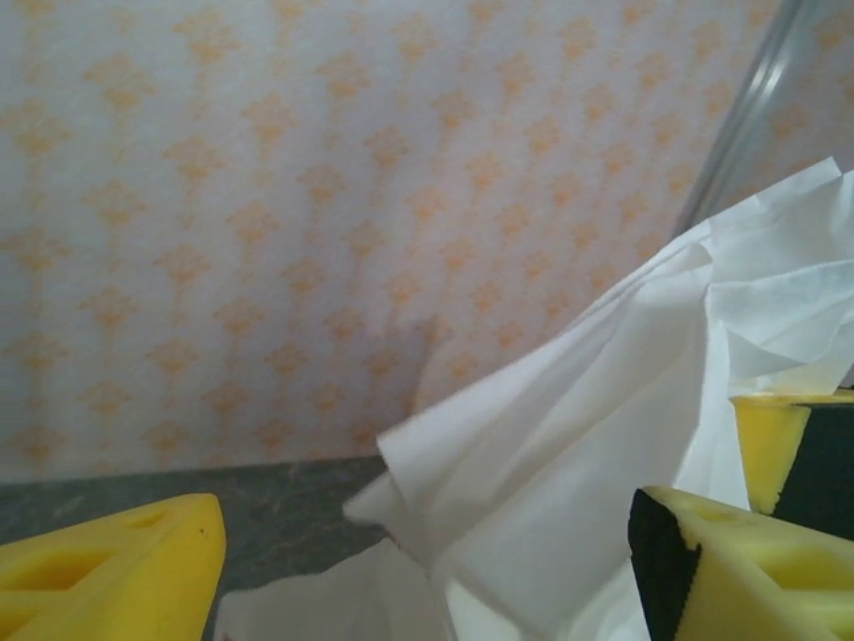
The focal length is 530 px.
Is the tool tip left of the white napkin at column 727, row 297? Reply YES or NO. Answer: YES
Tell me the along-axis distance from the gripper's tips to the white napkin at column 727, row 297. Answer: 79 millimeters ahead.
